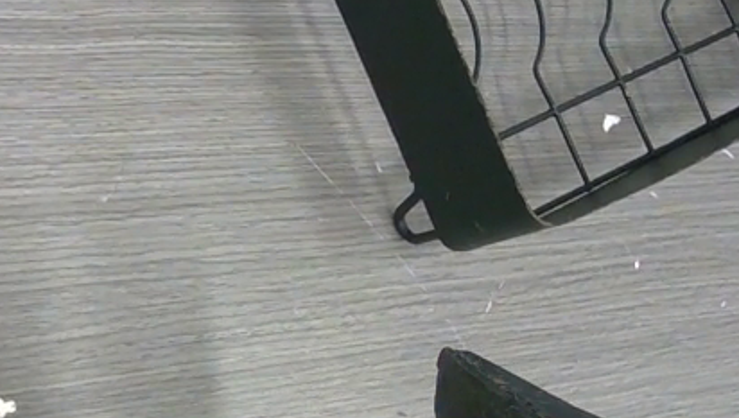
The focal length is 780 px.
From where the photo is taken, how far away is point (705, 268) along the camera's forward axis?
0.378 meters

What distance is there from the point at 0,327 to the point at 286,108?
0.433 feet

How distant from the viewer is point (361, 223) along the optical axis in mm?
304

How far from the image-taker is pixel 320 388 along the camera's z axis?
11.18 inches

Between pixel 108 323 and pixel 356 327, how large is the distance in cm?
9.3

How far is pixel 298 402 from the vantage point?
0.916 ft

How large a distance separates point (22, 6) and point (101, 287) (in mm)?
102

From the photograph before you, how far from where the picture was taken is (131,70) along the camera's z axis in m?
0.273

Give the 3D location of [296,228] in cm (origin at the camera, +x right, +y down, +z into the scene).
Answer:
(-2.8, 0.8, 29.1)

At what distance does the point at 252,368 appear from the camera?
0.274 meters

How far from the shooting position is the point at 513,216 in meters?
0.250

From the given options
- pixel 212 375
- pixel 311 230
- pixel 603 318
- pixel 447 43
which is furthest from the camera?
pixel 603 318

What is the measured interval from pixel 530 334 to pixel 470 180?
0.099 meters

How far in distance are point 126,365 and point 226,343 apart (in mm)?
37

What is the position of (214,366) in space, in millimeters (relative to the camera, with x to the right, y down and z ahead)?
(-55, 56, 267)

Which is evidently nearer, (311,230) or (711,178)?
(311,230)

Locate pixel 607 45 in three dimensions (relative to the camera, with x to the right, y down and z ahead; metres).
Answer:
(0.101, -0.070, 0.372)

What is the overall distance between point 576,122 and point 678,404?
0.129m

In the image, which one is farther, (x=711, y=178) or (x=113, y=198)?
(x=711, y=178)

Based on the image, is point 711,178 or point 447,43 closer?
point 447,43

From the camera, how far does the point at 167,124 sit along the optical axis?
0.904 ft

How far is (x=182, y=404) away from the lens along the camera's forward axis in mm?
259

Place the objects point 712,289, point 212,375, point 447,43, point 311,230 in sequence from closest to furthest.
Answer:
point 447,43 → point 212,375 → point 311,230 → point 712,289
